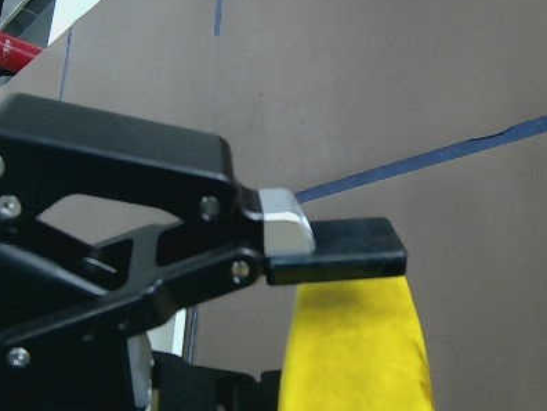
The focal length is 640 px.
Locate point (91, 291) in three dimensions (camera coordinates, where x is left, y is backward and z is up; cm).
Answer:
(4.6, -16.6, -2.2)

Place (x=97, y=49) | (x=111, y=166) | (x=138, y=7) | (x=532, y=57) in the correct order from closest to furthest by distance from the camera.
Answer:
(x=111, y=166) < (x=532, y=57) < (x=138, y=7) < (x=97, y=49)

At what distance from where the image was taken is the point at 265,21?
596mm

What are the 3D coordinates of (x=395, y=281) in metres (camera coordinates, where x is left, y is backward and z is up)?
(-0.034, -0.178, -0.021)

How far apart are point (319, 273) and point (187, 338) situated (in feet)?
1.395

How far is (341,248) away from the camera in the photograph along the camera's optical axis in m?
0.168

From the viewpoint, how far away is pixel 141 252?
17.5 centimetres

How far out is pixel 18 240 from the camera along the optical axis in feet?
0.531

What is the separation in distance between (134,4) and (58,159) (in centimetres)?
74.1

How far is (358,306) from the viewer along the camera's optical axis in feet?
0.566

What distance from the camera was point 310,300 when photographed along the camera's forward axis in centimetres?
17.8

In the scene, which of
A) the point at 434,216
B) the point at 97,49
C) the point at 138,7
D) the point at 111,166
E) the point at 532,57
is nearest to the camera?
the point at 111,166

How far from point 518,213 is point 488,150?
4.6 cm

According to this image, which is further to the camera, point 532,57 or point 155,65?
point 155,65

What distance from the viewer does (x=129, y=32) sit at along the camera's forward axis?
829 mm

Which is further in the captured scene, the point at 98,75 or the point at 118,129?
the point at 98,75

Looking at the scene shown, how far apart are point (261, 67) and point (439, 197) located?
250 mm

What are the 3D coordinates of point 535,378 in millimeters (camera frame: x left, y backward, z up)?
(-136, -328, -89)

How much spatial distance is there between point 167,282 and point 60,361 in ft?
0.116

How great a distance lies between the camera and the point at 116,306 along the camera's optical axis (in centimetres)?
16.2

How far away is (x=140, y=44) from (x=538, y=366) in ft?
2.043

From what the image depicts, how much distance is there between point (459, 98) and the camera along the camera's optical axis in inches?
15.96

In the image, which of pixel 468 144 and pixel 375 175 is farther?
pixel 375 175
